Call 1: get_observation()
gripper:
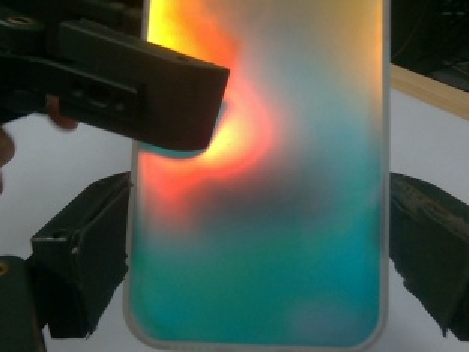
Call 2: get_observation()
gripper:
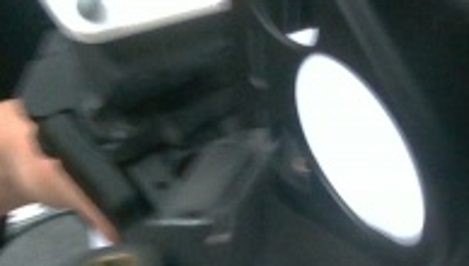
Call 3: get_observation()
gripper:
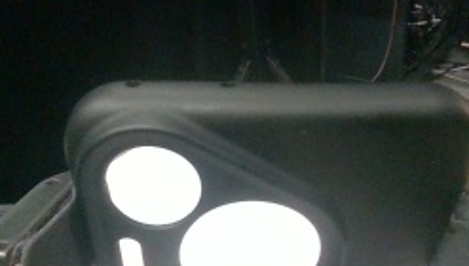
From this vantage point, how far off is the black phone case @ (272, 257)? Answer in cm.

8.2 cm

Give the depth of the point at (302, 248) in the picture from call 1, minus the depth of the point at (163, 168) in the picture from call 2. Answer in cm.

-8.7 cm

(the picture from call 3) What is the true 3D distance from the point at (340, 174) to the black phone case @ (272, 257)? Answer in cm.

2.2 cm

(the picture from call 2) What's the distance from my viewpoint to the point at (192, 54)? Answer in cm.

15.7 cm

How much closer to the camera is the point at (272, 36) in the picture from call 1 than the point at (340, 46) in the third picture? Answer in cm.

149.0 cm

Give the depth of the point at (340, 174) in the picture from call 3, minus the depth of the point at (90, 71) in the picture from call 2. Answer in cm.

-7.9 cm

